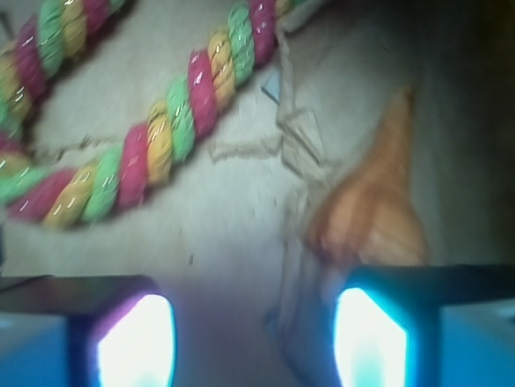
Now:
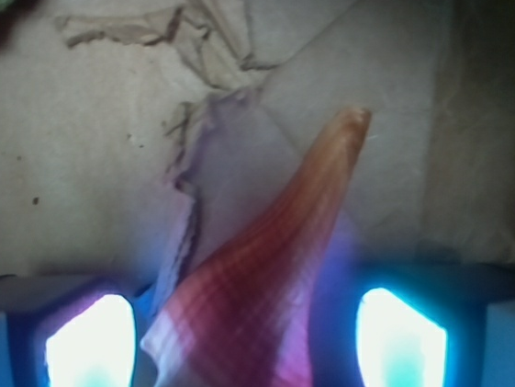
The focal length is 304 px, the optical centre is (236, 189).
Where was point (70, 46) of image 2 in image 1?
[214, 162]
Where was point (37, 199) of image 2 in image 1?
[191, 260]
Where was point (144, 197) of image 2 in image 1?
[265, 251]
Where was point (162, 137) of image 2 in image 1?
[274, 212]
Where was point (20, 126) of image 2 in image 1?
[182, 212]
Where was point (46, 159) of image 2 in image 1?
[199, 232]
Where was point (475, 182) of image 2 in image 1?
[475, 218]
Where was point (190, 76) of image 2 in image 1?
[289, 174]
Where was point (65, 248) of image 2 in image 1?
[210, 293]
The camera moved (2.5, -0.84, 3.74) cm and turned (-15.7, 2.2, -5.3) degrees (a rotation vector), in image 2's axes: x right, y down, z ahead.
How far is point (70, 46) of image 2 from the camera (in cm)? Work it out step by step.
Same point in image 1: (214, 162)
Lens distortion: too large to triangulate
Depth ≈ 6.0 cm
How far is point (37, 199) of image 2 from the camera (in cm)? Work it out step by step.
Same point in image 1: (191, 260)
Lens distortion: too large to triangulate
Depth ≈ 6.6 cm
